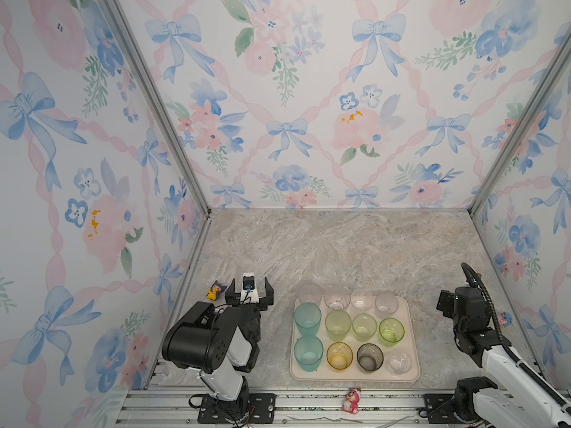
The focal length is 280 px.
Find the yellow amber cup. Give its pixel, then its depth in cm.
(340, 355), 84.0 cm
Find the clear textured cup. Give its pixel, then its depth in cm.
(309, 294), 94.8 cm
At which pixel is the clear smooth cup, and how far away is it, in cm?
(335, 299), 96.1 cm
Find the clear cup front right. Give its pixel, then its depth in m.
(406, 281), 1.021 m
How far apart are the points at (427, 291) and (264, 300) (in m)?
0.571
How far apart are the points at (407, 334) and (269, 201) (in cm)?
78.2
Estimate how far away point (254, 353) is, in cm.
71.4
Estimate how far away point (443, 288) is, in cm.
100.7
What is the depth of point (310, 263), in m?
1.067
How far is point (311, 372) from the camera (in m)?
0.809
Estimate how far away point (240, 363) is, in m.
0.655
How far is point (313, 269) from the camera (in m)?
1.051
